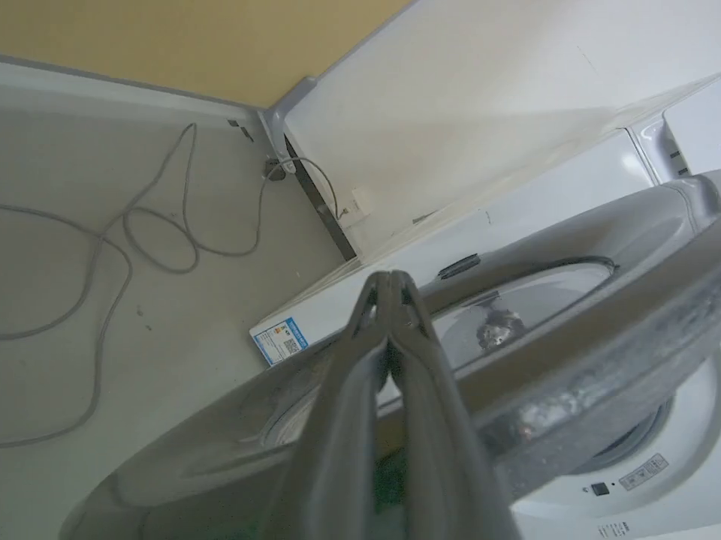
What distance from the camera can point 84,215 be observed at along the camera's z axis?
2.126ft

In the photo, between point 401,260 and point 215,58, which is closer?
point 401,260

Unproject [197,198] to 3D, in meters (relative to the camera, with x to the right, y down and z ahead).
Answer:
(-0.366, -0.162, 0.856)

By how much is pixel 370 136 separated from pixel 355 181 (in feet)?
0.489

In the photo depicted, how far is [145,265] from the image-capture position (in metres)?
0.693

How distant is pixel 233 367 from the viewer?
73.7 cm

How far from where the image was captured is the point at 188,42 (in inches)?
28.10

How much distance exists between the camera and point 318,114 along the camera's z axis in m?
1.165

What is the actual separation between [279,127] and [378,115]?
12.57 inches

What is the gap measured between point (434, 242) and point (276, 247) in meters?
0.545

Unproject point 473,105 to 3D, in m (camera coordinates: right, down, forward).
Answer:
(0.304, -0.448, 0.958)

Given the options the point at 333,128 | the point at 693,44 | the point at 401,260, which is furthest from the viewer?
the point at 333,128

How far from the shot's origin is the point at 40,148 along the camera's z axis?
0.638 m

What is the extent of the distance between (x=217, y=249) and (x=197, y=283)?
105mm

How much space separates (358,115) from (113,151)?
64.3 centimetres

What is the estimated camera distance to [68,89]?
2.307 feet

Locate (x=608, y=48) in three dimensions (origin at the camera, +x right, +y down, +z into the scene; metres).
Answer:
(0.589, -0.532, 0.791)

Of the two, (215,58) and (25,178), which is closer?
(25,178)

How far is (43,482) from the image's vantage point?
46.7cm

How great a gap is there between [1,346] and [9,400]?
2.83 inches

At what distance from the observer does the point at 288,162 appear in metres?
1.161

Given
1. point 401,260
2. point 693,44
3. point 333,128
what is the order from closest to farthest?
point 401,260 < point 693,44 < point 333,128
